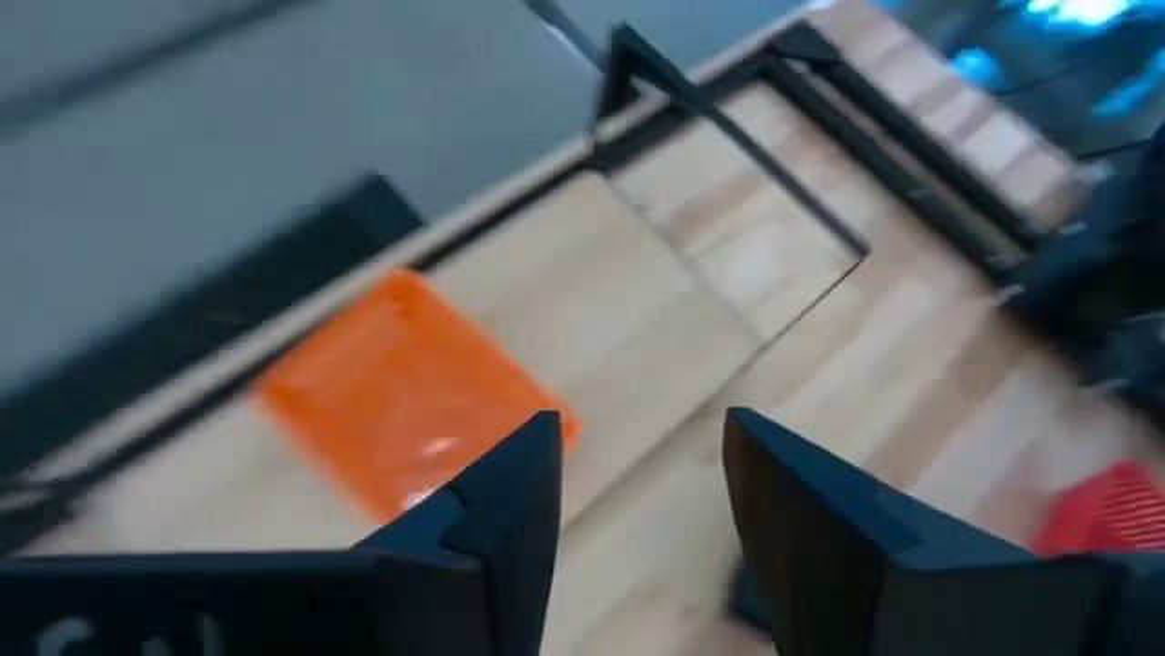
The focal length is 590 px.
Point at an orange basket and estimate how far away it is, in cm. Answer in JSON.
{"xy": [397, 394], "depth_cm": 39.8}
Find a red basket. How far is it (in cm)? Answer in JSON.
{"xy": [1105, 518], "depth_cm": 45.0}
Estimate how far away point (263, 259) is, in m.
0.740
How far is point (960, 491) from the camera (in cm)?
45.7
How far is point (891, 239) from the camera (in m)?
0.541
